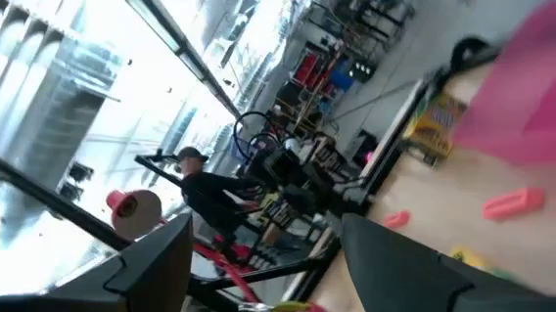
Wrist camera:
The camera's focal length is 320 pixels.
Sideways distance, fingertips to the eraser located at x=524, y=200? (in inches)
10.8 inches right.
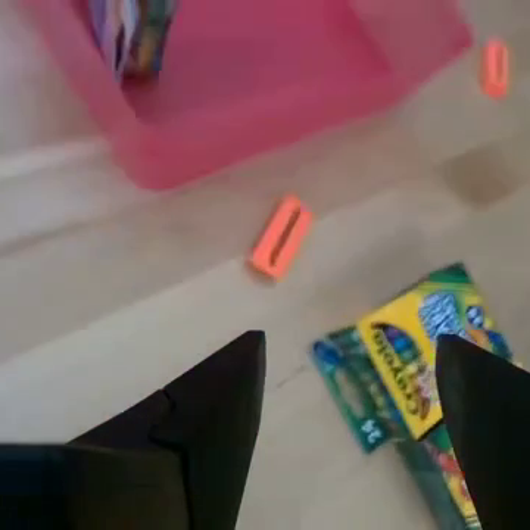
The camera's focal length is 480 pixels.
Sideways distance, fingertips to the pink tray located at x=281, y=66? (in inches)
1.1 inches left.
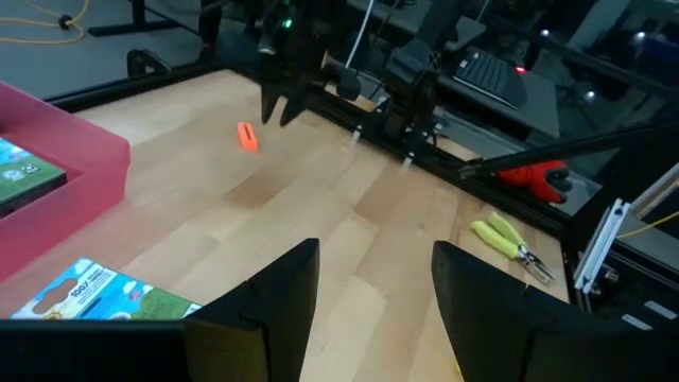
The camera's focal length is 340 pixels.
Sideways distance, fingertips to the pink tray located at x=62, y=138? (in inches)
12.6 inches left.
